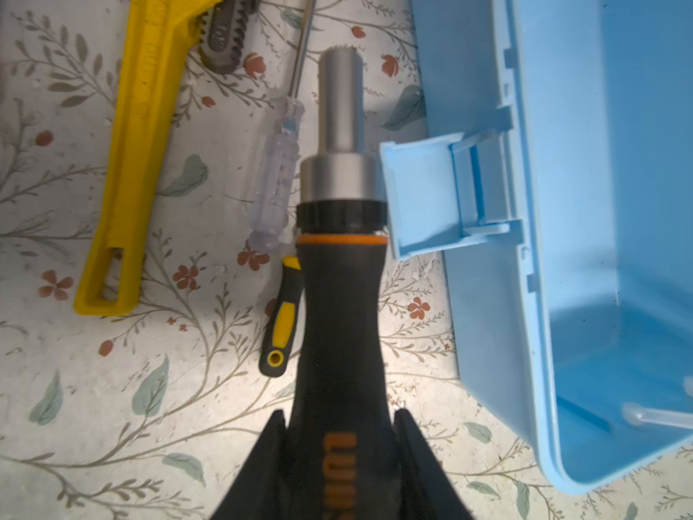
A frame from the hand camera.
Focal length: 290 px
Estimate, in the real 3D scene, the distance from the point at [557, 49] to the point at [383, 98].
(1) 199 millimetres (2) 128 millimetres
(2) 128 millimetres
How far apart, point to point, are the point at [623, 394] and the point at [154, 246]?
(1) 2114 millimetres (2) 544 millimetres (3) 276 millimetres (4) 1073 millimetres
(3) 276 millimetres
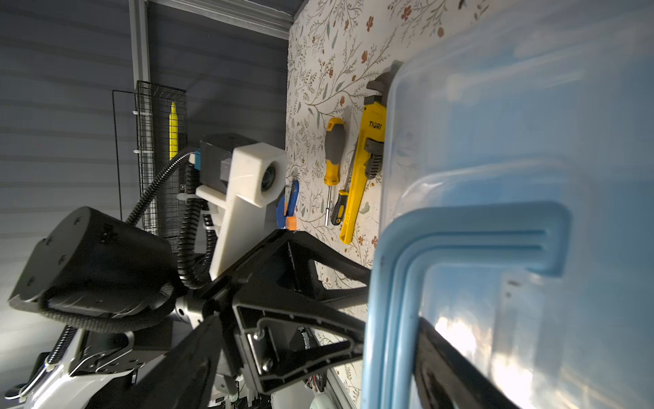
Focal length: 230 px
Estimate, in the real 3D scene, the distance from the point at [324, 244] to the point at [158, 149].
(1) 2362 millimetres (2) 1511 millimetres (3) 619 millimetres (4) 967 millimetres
(3) 619 millimetres
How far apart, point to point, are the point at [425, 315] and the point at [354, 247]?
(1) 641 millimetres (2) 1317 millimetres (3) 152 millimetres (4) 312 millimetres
(3) 152 millimetres
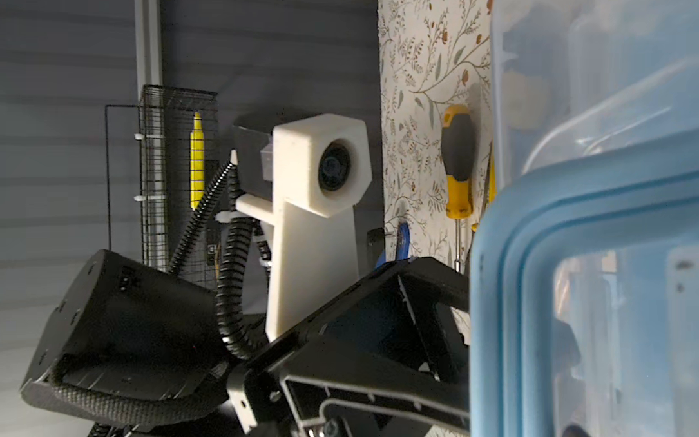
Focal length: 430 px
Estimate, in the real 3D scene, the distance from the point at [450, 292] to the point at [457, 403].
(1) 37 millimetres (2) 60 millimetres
(2) 60 millimetres
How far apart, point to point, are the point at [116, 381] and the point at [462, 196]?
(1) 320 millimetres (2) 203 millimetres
(1) 320 millimetres
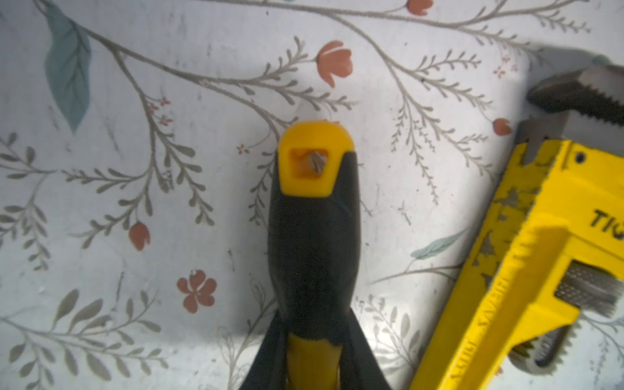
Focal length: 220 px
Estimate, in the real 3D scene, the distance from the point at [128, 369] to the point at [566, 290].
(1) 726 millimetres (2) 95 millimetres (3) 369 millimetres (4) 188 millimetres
(4) 188 millimetres
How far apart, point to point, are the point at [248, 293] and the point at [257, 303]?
6 millimetres
